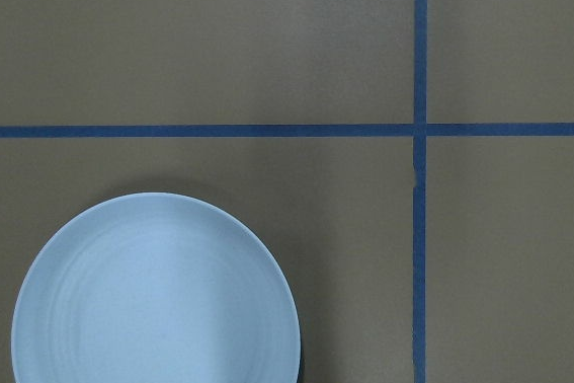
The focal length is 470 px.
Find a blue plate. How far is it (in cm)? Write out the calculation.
Pixel: (157, 313)
Opposite edges: (14, 311), (296, 311)
Size in pixels = 296 - 14 = 282 px
Actual size ≈ 22.6 cm
Distance from the camera = focal length * actual size / size in pixels = 470 * 22.6 / 282 = 37.7 cm
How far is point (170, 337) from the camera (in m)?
0.380
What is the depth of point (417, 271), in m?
0.369
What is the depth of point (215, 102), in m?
0.390
